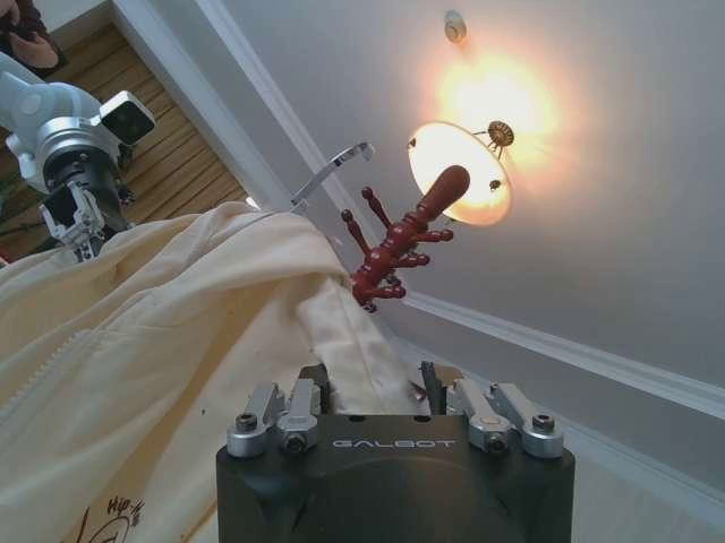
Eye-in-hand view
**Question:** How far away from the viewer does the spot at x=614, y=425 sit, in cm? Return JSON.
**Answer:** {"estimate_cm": 321.6}

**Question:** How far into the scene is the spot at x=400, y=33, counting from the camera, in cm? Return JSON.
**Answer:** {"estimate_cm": 213.7}

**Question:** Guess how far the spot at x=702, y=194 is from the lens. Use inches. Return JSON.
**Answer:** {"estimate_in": 65.1}

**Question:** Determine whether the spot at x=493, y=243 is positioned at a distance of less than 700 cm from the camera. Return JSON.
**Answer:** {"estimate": true}

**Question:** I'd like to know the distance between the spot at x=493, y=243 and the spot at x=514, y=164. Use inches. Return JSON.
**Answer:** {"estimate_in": 29.6}

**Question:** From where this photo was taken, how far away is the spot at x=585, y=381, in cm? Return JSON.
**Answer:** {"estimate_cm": 306.2}

